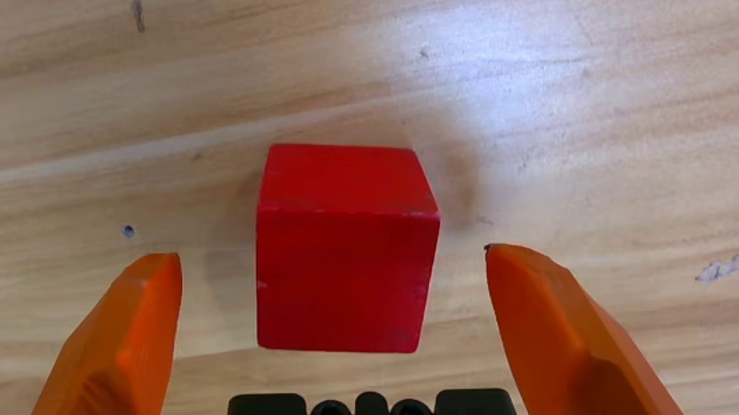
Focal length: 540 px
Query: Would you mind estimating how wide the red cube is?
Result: 3.9 centimeters
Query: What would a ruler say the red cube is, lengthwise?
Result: 5.5 centimeters
